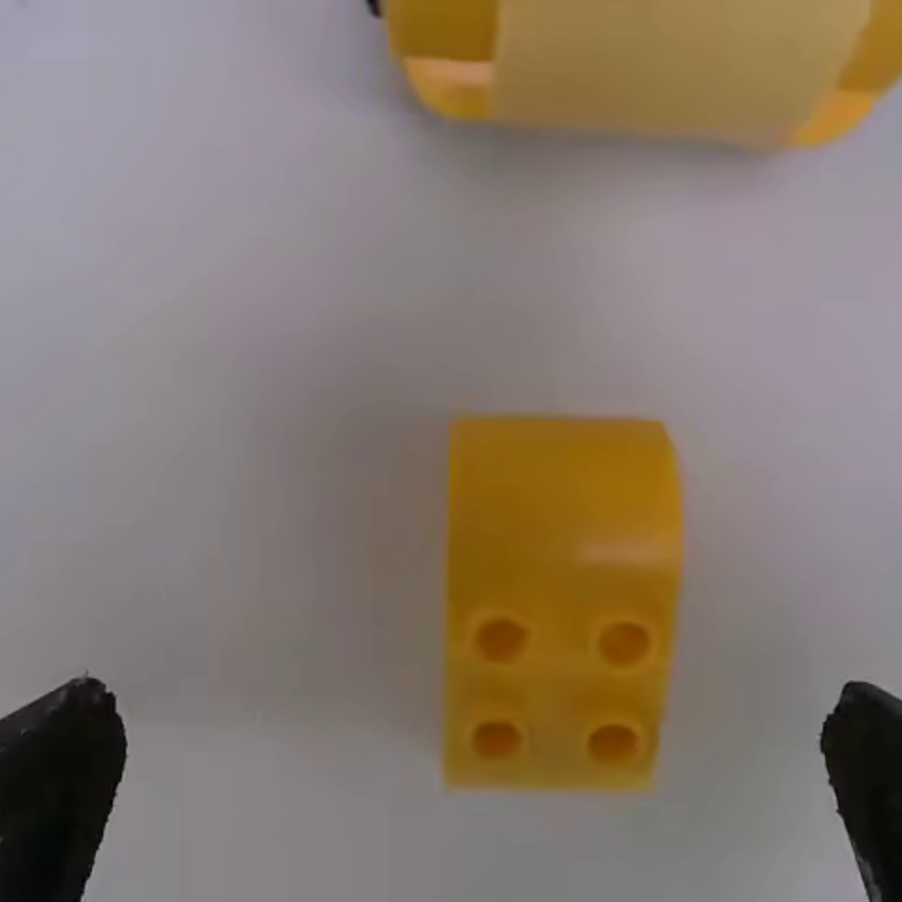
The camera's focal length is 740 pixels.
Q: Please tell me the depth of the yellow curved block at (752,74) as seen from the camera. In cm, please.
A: 6.9 centimeters
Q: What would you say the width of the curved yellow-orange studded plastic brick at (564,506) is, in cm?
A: 3.0 centimeters
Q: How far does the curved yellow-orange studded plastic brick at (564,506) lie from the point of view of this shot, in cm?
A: 9.6 centimeters
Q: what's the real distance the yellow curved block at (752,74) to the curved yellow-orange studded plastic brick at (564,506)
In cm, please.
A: 5.2 centimeters
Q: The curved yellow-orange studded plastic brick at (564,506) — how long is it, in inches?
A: 2.1 inches
